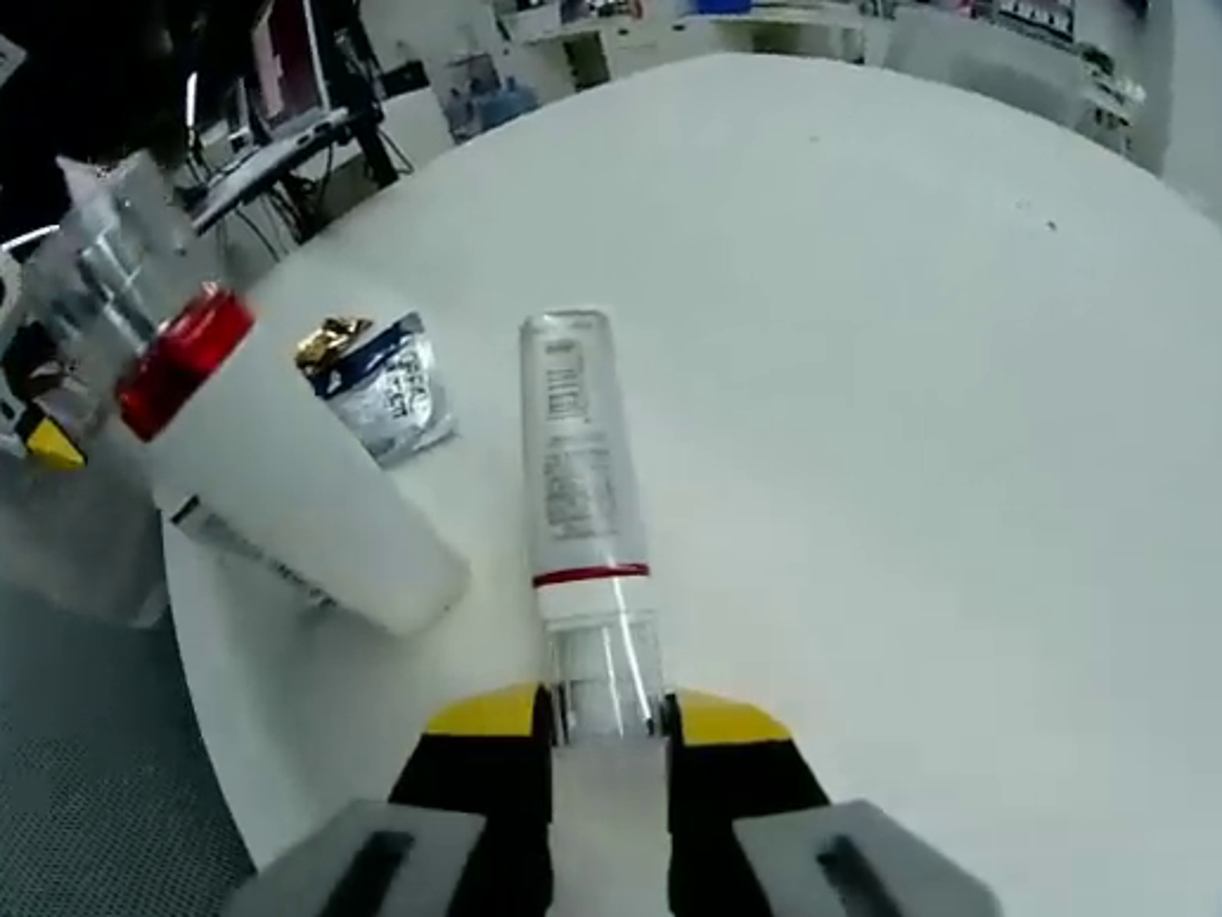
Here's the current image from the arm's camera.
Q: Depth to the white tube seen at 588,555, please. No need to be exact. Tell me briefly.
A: The white tube seen at 588,555 lies at roughly 4 in from the camera.
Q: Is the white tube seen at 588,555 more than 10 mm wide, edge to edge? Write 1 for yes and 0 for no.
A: 1
